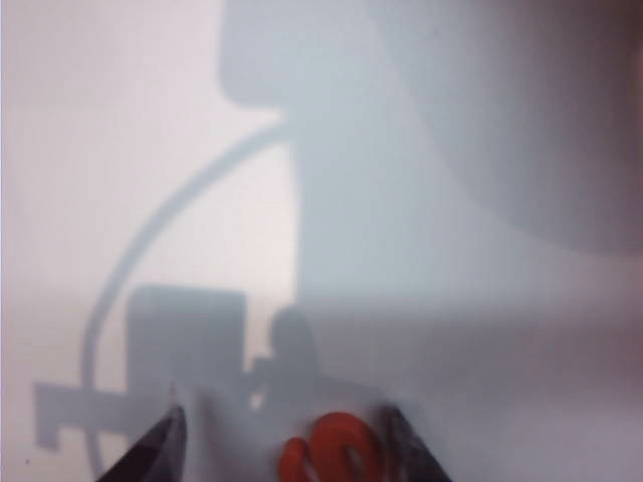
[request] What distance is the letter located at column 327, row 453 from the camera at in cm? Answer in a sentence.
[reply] Its depth is about 10.2 centimeters.
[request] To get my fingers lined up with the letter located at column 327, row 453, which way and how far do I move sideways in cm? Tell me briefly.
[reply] Around 0.9 centimeters to the right.
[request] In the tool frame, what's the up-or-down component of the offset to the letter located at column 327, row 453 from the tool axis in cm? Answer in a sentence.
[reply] Go 1.2 centimeters down.
